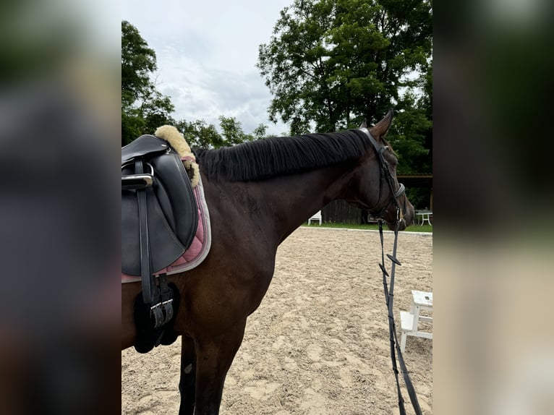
Estimate how far from the lens the pink saddle pad at (x=196, y=245) is.
Answer: 1.21 meters
